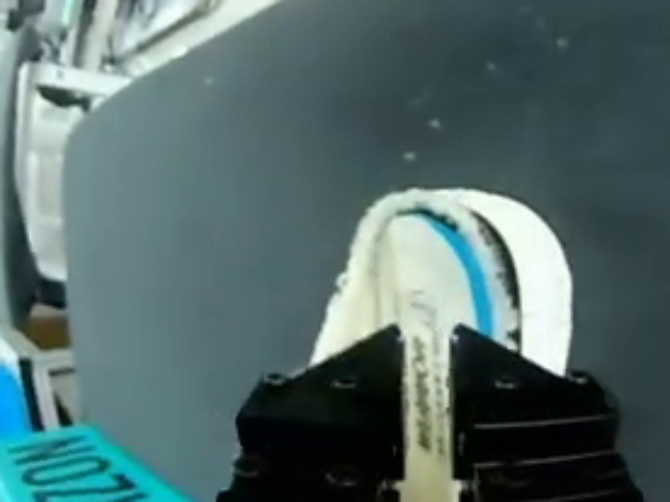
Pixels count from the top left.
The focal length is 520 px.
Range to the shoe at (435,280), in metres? 0.161
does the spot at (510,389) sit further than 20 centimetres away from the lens no
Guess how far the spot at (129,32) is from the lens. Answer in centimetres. 197.2
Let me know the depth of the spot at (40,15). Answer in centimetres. 247.0
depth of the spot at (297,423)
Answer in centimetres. 8.1
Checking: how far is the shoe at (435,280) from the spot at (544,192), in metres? 0.062
